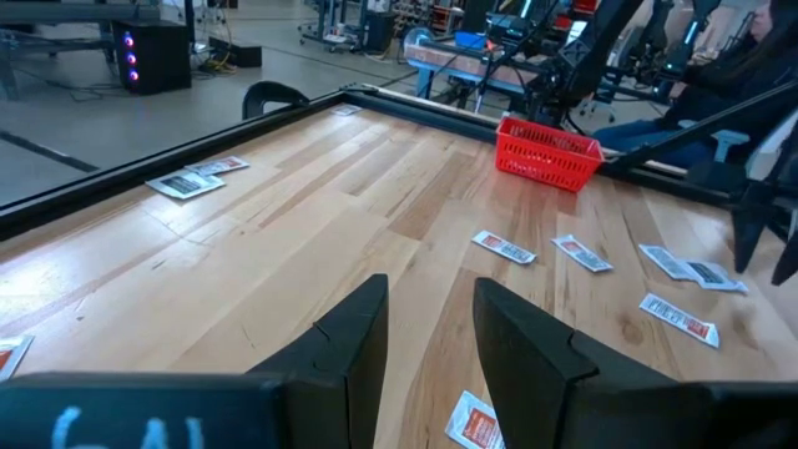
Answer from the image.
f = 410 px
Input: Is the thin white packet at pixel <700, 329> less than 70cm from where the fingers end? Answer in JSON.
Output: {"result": true}
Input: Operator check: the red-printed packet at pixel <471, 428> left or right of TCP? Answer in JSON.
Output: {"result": "right"}
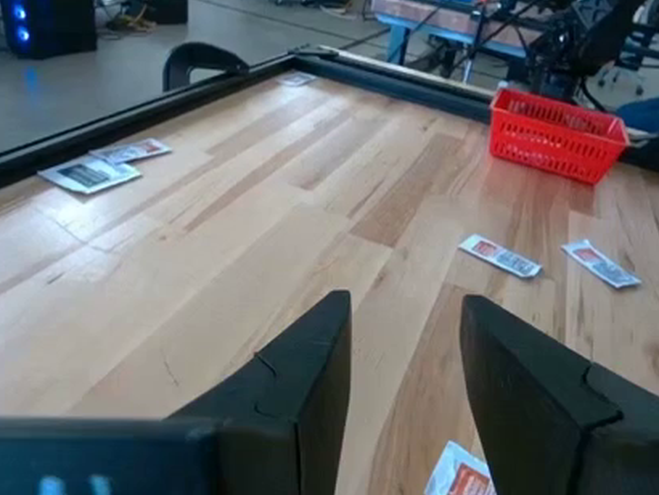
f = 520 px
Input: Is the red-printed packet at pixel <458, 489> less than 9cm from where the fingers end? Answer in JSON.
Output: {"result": false}
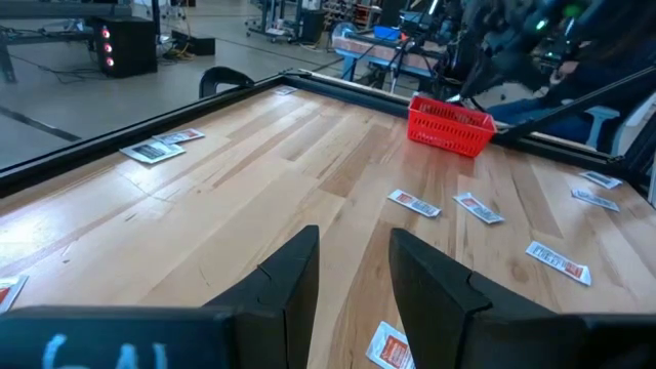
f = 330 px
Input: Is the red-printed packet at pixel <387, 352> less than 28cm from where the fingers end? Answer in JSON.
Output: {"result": true}
